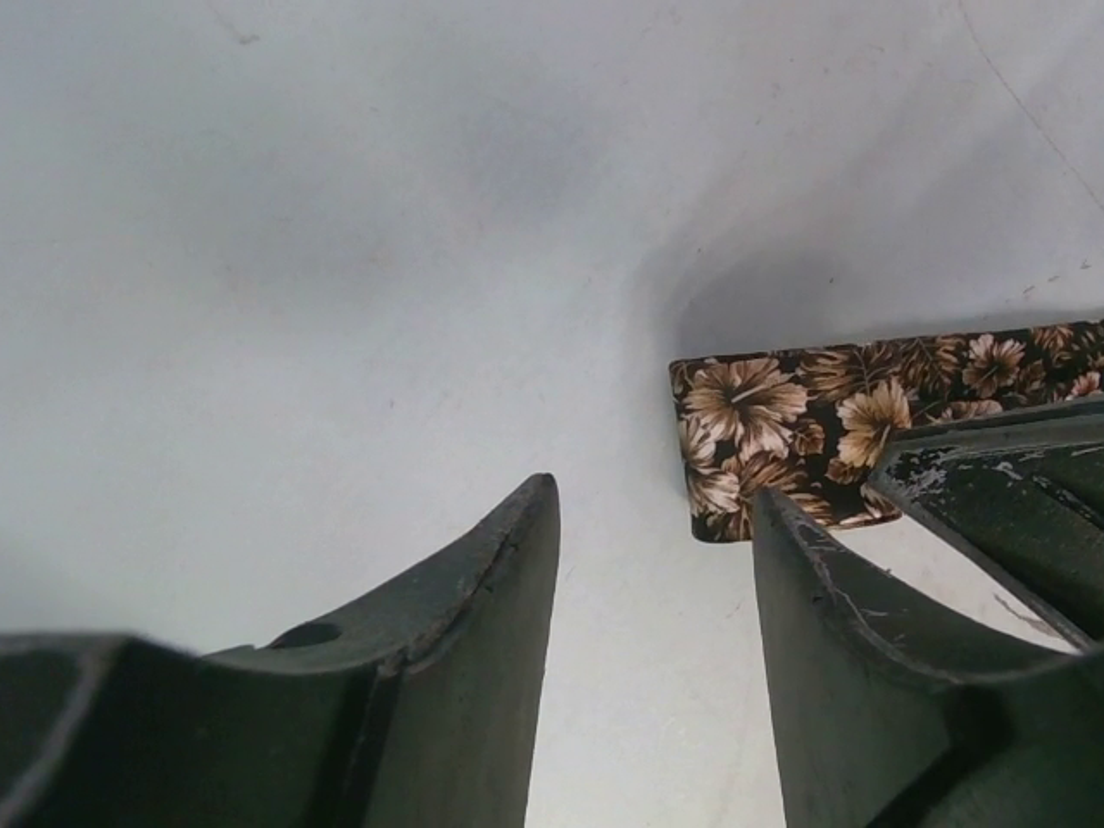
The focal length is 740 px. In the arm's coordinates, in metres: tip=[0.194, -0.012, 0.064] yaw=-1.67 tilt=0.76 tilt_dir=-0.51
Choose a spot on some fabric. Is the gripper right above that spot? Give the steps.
Fabric: pixel (792, 414)
Spot straight below the gripper: (574, 438)
Gap right in the image: about 0.049 m
Gap up in the image: about 0.009 m
Image right, in the arm's axes = (cos(yaw), sin(yaw)) = (cos(-1.67), sin(-1.67)) = (-0.099, -0.995)
Image up, in the arm's axes = (-sin(yaw), cos(yaw)) = (0.995, -0.099)
Move = gap right * image right + gap up * image up = 0.049 * (-0.099, -0.995) + 0.009 * (0.995, -0.099) = (0.004, -0.050) m
New position = tip + move = (0.194, -0.012) + (0.004, -0.050) = (0.198, -0.062) m
Length of the move = sqrt(0.004^2 + (-0.050)^2) = 0.050 m
Lined up (within 0.02 m)? 0.050 >= 0.02, so no
